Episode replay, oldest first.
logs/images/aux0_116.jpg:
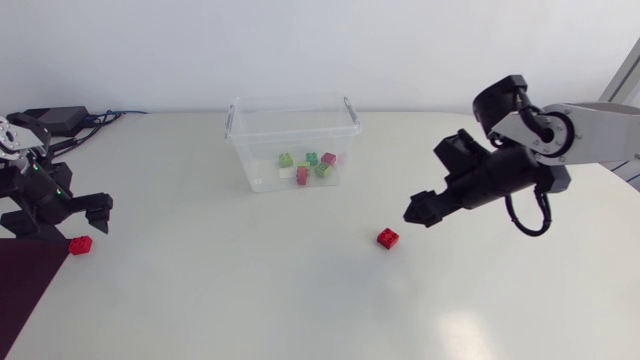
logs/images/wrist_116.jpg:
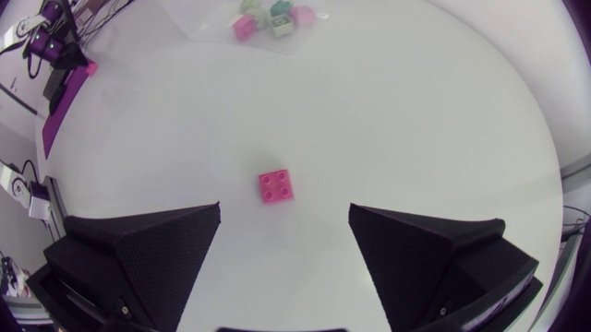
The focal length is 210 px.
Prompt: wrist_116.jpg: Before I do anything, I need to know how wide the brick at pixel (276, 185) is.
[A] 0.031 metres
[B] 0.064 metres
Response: A

